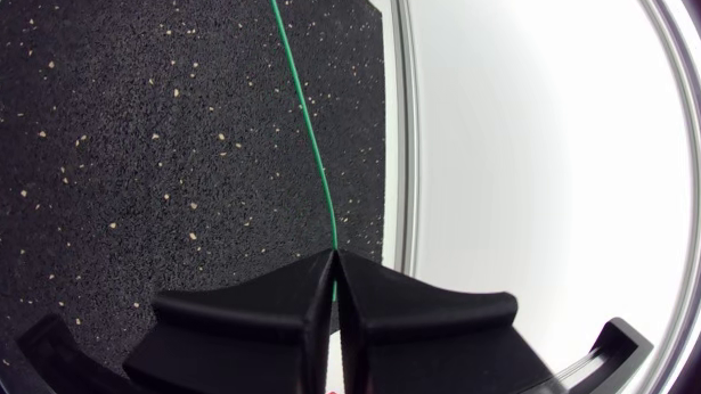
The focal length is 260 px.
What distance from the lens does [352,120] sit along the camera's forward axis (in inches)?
14.61

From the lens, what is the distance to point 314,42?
29.6 centimetres

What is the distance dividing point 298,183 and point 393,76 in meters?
0.372

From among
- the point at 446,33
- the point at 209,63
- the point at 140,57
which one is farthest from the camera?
the point at 446,33

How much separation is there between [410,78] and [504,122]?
22.3 centimetres

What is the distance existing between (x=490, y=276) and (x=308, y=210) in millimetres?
395

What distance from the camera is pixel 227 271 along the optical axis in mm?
216

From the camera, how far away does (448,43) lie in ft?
1.638

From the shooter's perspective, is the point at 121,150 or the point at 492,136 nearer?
the point at 121,150

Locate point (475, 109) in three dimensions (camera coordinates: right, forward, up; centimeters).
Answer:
(26.4, 47.6, 17.9)

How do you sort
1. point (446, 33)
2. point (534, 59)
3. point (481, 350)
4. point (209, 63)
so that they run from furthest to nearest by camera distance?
point (446, 33)
point (534, 59)
point (209, 63)
point (481, 350)

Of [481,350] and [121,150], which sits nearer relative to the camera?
[481,350]

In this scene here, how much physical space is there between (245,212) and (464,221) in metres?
0.424

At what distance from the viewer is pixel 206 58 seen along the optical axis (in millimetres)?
184

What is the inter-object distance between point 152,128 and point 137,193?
5.2 cm

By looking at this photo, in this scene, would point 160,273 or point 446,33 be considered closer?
point 160,273

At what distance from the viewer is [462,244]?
0.494 metres

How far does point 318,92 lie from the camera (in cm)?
30.9

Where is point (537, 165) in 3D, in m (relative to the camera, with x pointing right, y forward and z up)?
(0.362, 0.404, 0.056)

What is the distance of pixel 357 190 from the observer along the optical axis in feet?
1.264

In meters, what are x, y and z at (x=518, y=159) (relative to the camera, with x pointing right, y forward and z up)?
(0.329, 0.427, 0.068)

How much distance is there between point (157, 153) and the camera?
0.524ft

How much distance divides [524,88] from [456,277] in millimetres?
420
